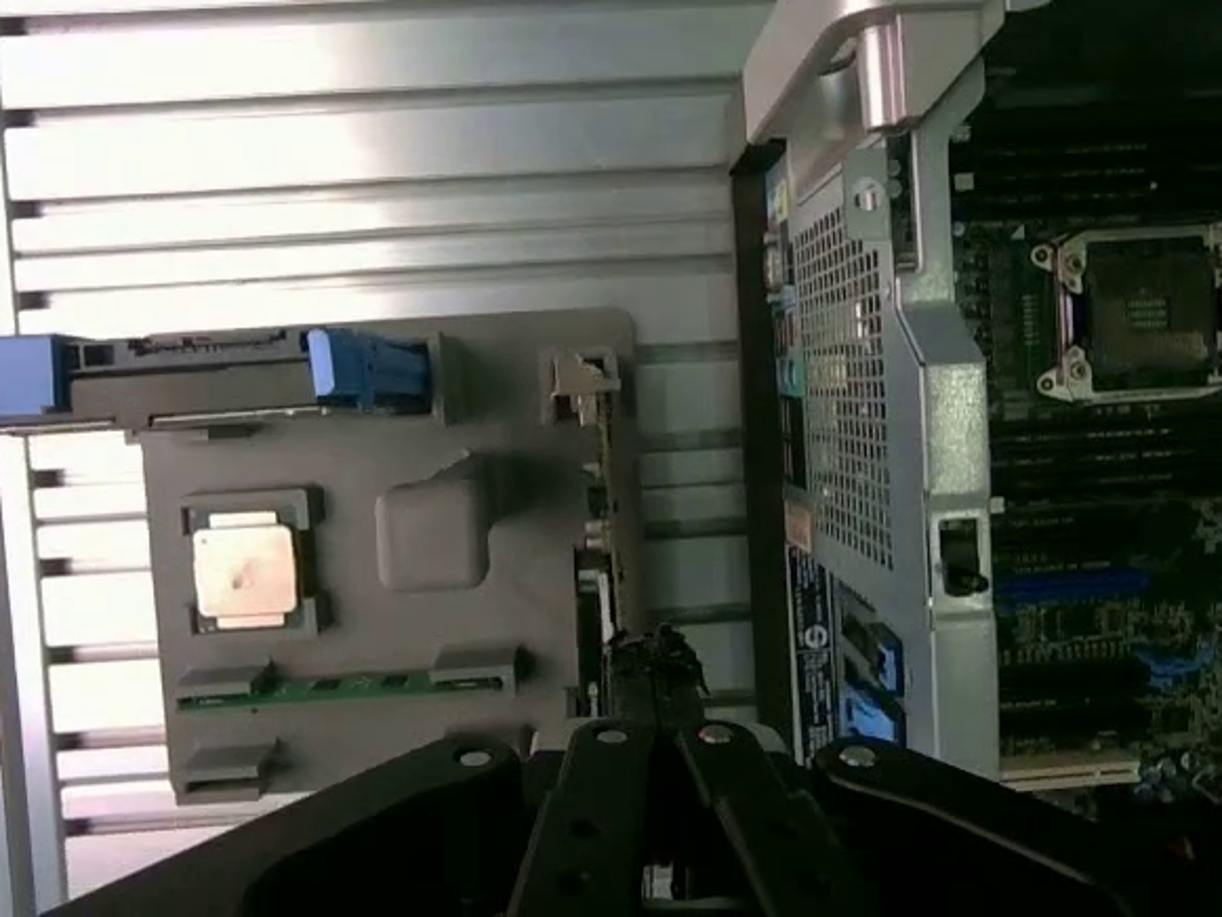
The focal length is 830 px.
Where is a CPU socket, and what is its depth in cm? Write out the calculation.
Position in the image: (1162, 306)
Edges: (1151, 227), (1160, 399)
Size in pixels = sqrt((1160 - 1151)^2 + (399 - 227)^2) = 172 px
Real size ≈ 7.5 cm
Distance = focal length * real size / size in pixels = 830 * 7.5 / 172 = 36.2 cm
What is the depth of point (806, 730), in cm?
36.4
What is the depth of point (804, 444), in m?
0.324
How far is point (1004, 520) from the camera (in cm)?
36.0
